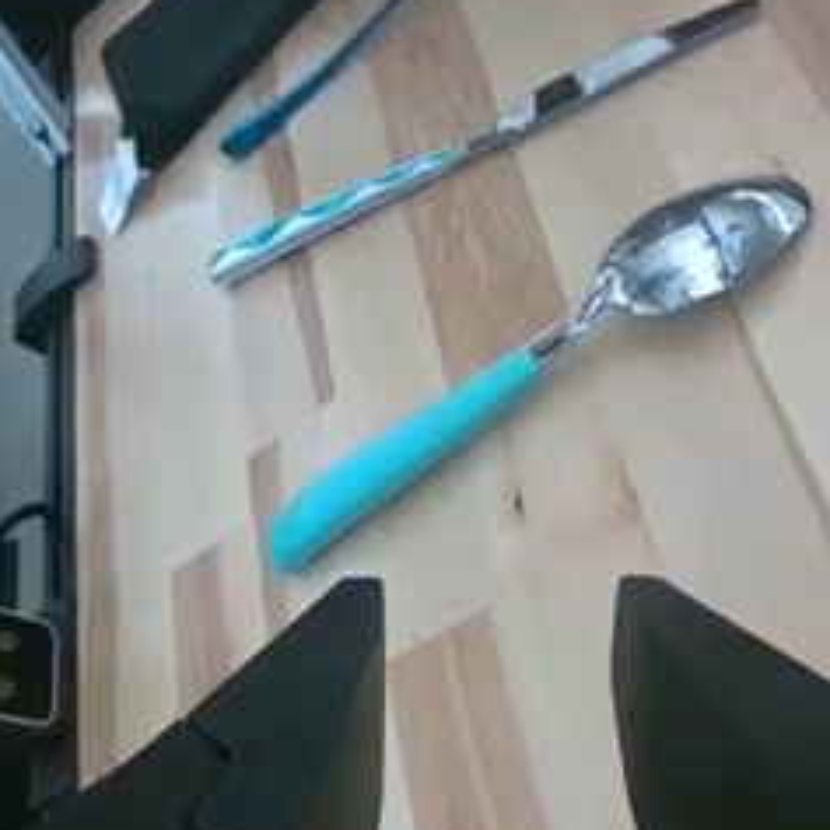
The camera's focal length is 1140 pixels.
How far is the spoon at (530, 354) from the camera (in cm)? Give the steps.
Actual size ≈ 17.8 cm
Edge pixels: (284, 512), (797, 184)
Size in pixels = √((797 − 284)² + (512 − 184)²) = 609 px
Depth = focal length × actual size / size in pixels = 1140 × 17.8 / 609 = 33.3 cm
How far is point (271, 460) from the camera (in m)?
0.395
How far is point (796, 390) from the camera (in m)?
0.276
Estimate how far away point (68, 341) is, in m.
0.523
